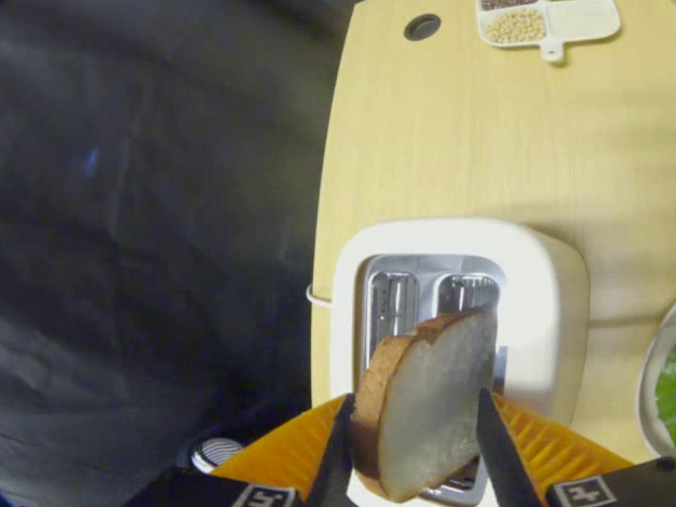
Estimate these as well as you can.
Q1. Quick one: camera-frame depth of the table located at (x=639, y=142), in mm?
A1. Approximately 206mm.

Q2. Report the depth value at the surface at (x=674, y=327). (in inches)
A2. It's about 6.6in away.

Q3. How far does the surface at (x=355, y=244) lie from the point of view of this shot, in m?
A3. Close to 0.198m.

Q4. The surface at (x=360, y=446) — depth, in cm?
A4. The depth is 11.4cm.

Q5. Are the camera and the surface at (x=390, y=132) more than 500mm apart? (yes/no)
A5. No

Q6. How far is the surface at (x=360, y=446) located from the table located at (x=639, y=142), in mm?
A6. About 326mm apart.

